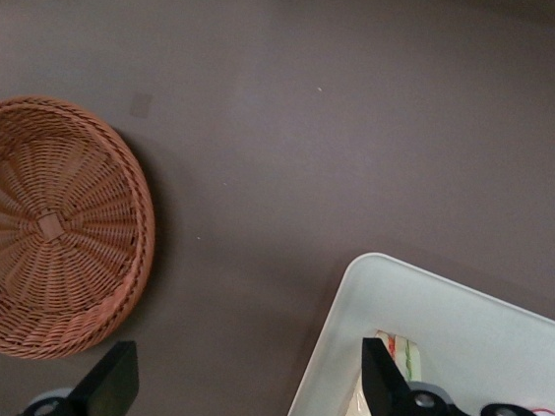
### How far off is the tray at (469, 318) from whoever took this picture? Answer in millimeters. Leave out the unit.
416

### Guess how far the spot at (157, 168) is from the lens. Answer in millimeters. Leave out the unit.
461

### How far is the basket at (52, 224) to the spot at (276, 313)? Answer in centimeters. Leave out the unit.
29.2

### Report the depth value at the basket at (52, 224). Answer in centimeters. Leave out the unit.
46.2

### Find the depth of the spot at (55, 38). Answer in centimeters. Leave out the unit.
47.6

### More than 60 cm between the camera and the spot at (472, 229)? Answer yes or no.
no

